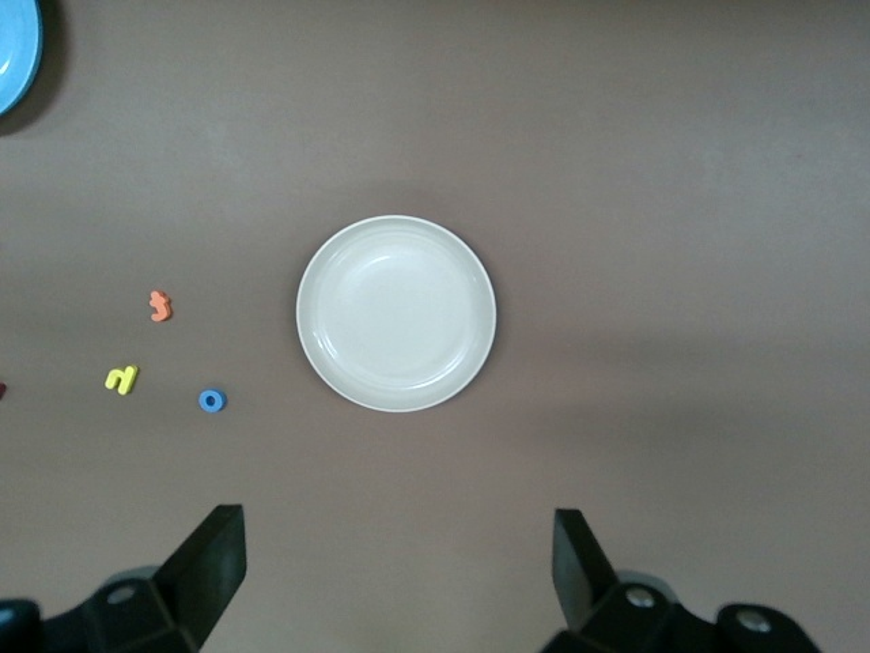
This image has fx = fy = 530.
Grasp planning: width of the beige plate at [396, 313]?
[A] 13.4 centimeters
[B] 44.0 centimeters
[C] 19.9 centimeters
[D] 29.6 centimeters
[C]
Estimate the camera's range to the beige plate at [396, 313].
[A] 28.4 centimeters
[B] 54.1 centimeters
[B]
